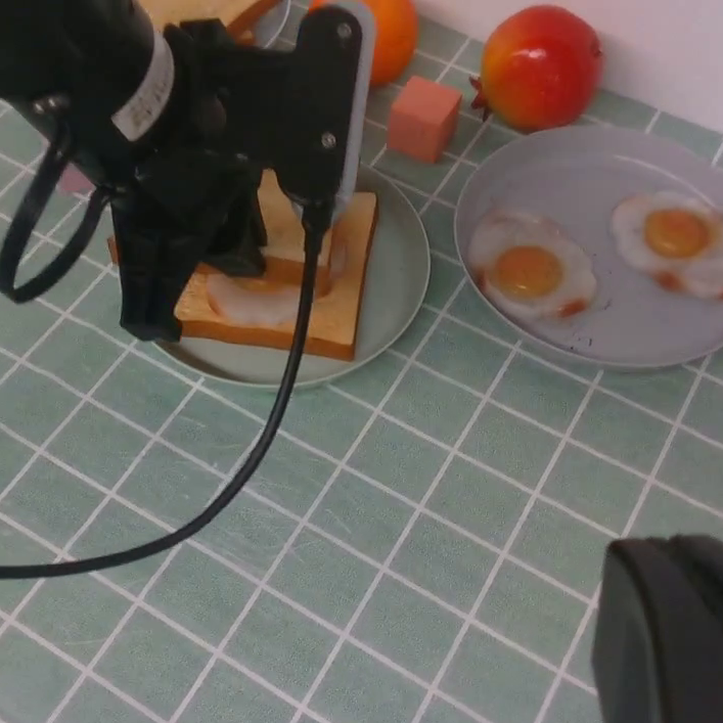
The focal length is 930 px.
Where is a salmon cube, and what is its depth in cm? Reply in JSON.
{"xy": [423, 110], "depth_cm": 60.3}
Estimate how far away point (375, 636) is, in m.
0.46
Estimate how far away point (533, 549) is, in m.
0.48
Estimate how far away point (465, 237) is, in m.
0.58
